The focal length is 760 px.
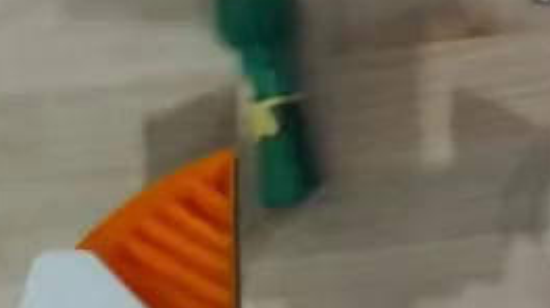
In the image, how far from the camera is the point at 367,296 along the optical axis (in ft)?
1.118

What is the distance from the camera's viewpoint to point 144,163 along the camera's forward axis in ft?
1.086

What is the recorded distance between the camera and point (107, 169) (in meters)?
0.330

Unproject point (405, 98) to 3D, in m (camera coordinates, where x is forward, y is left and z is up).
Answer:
(0.338, -0.057, 0.024)

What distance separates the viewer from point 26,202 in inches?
12.97

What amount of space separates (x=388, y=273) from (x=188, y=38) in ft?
0.449

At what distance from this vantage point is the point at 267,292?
0.338m

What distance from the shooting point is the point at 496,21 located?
339 millimetres

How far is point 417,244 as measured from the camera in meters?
0.341

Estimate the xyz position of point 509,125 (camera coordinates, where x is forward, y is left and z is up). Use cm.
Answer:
(34.1, -10.3, 1.2)

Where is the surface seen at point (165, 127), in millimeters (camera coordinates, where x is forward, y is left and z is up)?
(332, 48, 11)

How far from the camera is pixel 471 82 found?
340 mm

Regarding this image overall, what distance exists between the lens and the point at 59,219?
330 mm

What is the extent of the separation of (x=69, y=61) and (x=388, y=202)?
0.154 meters
